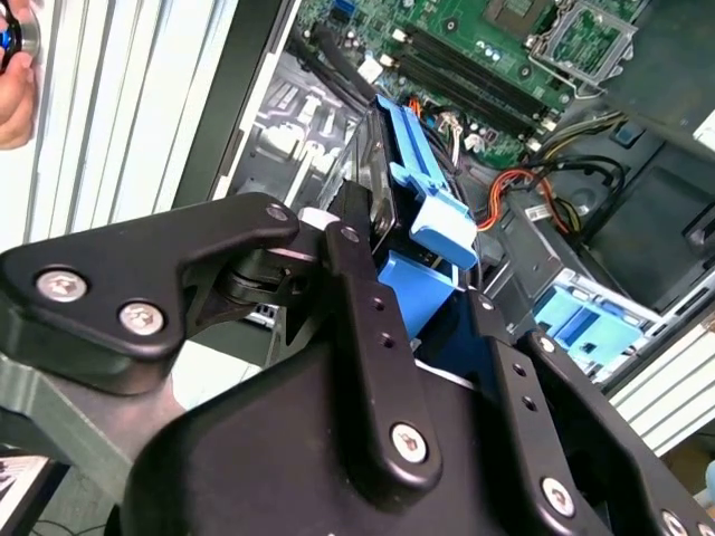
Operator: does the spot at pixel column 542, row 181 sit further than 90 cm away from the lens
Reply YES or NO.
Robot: NO
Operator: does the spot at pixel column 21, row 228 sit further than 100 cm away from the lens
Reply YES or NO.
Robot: NO
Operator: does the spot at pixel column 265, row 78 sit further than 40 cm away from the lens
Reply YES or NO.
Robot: NO
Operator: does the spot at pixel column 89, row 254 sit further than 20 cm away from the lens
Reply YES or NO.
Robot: NO
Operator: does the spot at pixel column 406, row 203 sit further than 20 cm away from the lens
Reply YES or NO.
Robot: NO
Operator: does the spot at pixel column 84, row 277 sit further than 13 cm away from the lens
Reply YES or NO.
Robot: NO
